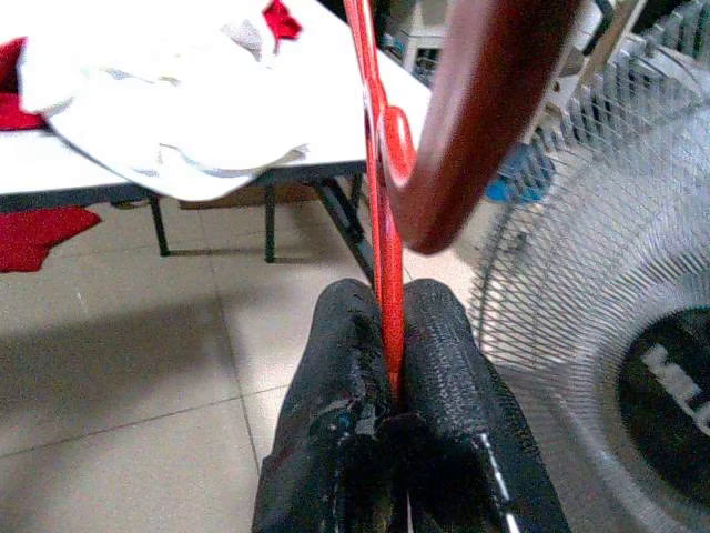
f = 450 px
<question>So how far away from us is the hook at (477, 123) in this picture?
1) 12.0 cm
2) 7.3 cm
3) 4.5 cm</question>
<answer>3</answer>
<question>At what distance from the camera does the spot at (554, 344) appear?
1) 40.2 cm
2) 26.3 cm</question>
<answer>2</answer>
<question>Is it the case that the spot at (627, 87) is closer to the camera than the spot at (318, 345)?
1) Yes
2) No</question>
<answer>2</answer>
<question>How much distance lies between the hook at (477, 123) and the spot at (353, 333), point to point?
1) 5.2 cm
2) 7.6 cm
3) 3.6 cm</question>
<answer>3</answer>
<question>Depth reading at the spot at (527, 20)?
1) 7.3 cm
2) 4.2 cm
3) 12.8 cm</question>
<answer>2</answer>
